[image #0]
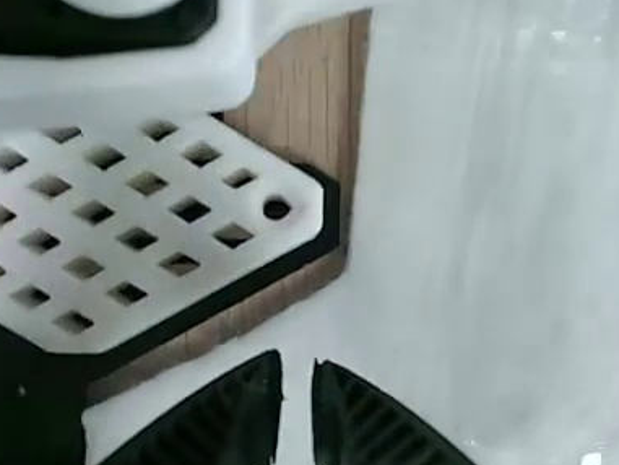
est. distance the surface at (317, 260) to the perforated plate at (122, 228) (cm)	4.0
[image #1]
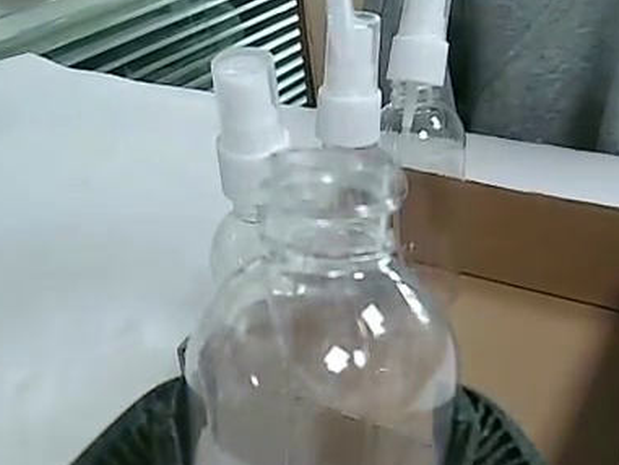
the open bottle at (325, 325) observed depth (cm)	12.0
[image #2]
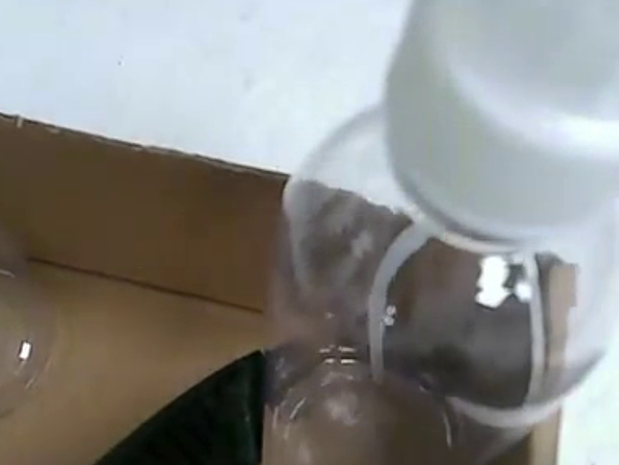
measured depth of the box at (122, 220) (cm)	15.7
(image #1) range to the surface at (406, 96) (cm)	31.0
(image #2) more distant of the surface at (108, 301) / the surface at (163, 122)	surface at (163, 122)
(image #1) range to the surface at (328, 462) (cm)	12.2
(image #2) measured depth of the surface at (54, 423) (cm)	16.3
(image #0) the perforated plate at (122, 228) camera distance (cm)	14.0
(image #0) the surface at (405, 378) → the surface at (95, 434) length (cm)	6.5
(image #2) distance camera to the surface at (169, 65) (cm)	22.3
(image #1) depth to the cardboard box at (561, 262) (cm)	35.1
